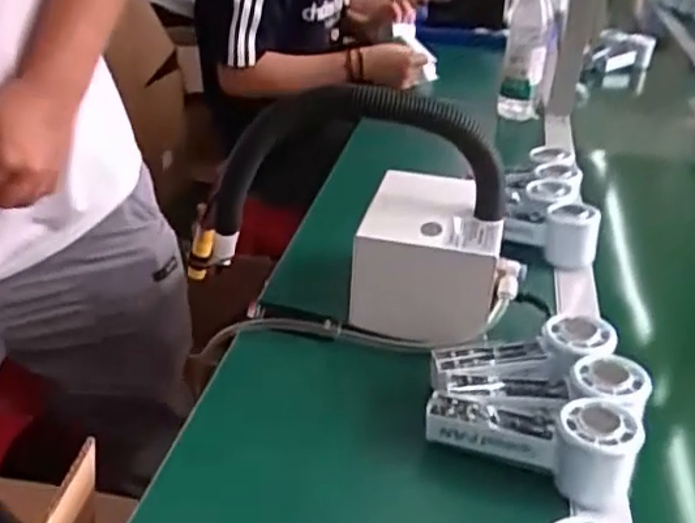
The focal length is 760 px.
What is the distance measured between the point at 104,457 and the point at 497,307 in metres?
0.65

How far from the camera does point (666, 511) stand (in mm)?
1405

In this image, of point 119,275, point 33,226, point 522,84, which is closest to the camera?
point 33,226

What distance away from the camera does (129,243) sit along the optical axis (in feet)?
3.06

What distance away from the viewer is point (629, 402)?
1.851 feet

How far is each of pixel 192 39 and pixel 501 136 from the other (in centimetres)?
170.9

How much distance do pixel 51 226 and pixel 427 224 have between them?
45.0cm

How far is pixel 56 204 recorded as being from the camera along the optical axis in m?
0.84

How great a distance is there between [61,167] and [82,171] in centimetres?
25.1

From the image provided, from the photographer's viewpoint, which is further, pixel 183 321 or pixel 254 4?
pixel 254 4

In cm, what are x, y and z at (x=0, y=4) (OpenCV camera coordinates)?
(-33.3, -24.6, 72.1)

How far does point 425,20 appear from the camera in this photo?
183.2cm

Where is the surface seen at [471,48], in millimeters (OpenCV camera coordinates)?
(253, -434, 1557)

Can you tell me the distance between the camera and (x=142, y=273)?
0.96 meters

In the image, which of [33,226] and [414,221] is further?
[33,226]

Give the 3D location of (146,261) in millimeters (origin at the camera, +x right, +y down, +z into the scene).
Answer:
(-256, 0, 963)

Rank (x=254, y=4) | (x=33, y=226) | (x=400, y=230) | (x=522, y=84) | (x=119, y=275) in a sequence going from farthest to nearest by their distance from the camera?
(x=254, y=4) → (x=522, y=84) → (x=119, y=275) → (x=33, y=226) → (x=400, y=230)

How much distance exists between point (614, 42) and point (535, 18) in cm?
43.5

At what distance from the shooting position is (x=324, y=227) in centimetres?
107.7

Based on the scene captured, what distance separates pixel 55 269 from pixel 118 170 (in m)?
0.16

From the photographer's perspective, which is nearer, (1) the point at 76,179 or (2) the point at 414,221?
(2) the point at 414,221

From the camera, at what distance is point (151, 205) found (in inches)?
37.34

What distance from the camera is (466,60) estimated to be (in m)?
1.55
